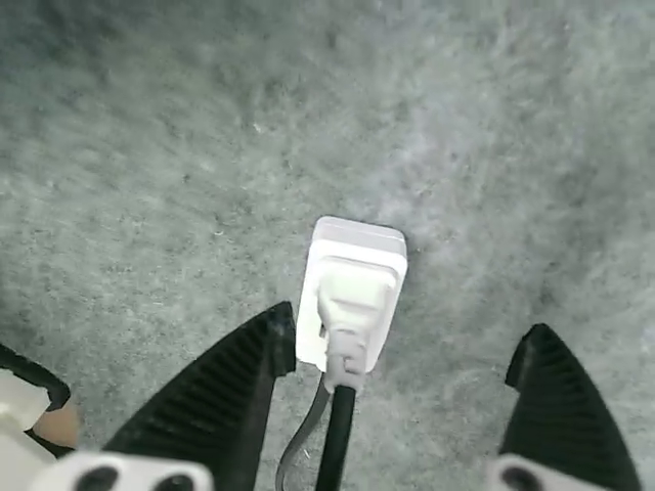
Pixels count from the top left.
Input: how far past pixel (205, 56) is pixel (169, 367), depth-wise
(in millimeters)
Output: 60 mm
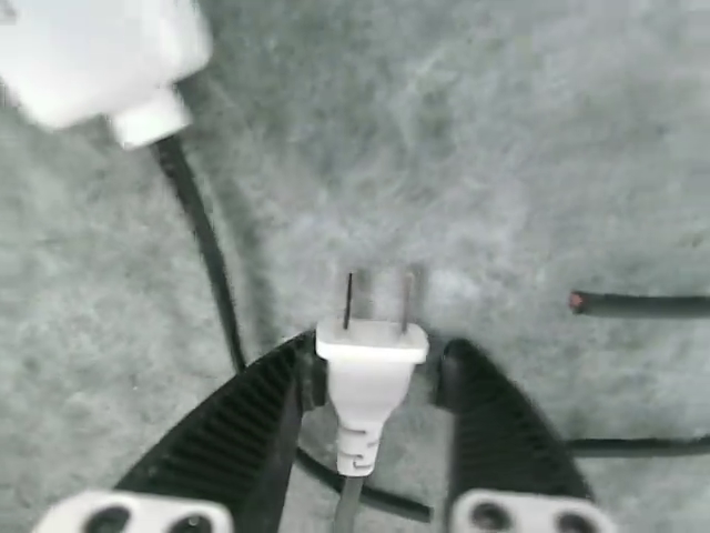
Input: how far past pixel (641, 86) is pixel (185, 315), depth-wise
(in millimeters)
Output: 24 mm
